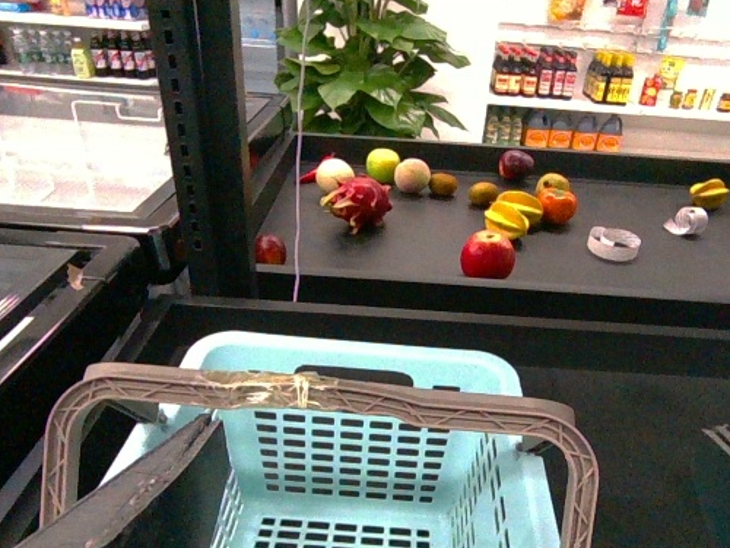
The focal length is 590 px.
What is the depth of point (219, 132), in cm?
70.8
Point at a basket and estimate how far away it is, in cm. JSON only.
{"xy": [386, 542], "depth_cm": 58.6}
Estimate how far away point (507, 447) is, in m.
0.449
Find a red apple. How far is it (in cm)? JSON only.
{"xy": [486, 256], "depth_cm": 101.5}
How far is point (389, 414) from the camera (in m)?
0.286
